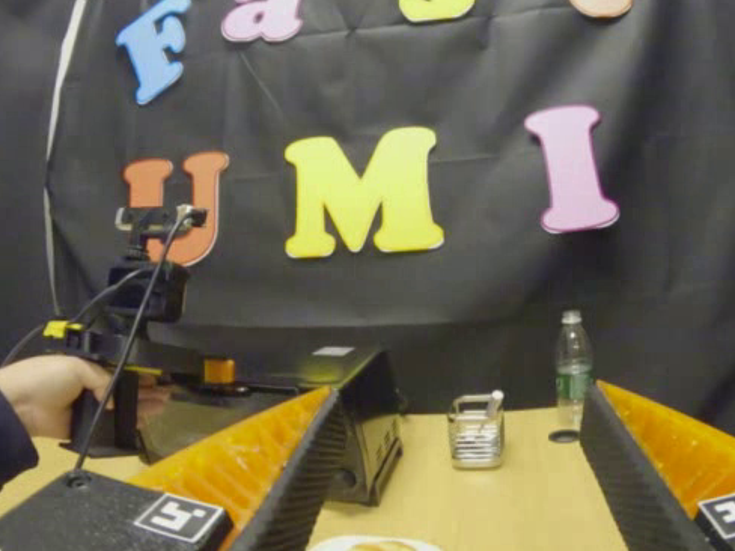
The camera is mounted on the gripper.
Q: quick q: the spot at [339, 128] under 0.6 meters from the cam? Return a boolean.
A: false
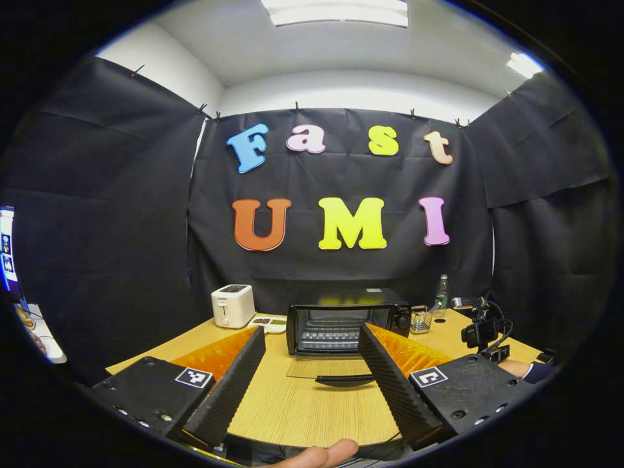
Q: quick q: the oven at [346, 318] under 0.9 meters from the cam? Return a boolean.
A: true
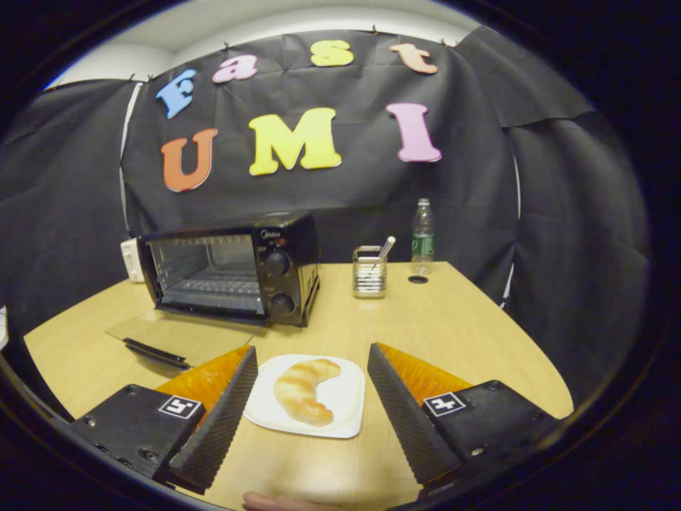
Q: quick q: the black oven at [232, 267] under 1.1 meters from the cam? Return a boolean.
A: true
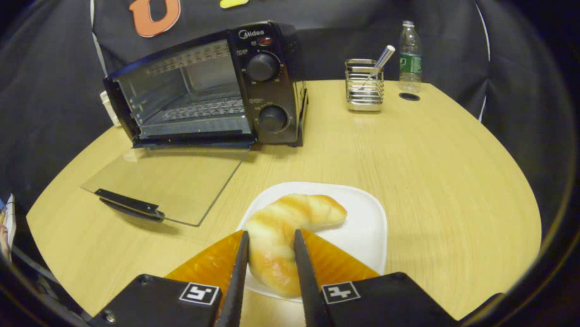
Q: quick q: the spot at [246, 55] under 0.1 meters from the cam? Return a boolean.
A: false
